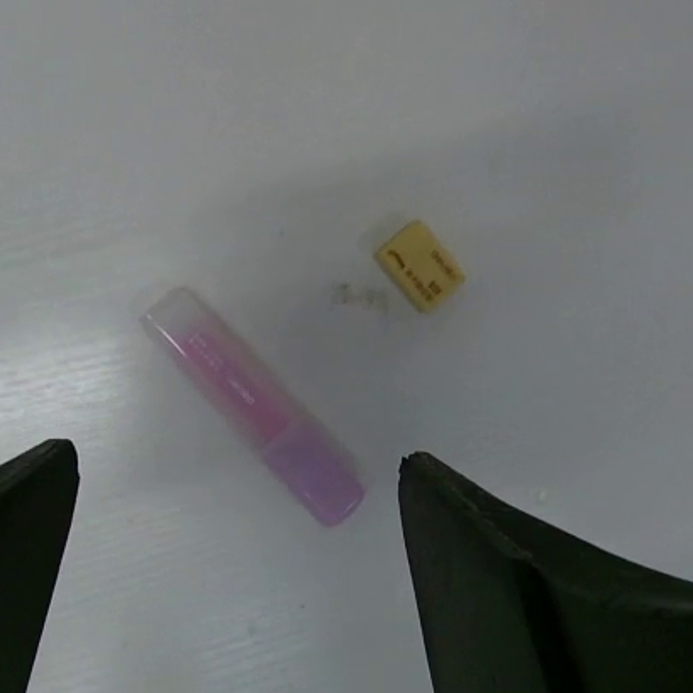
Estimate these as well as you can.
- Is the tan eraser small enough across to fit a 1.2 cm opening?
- no
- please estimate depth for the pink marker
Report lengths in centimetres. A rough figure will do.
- around 29 cm
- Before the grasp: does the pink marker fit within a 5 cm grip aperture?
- yes
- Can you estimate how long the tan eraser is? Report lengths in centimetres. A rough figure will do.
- around 4 cm
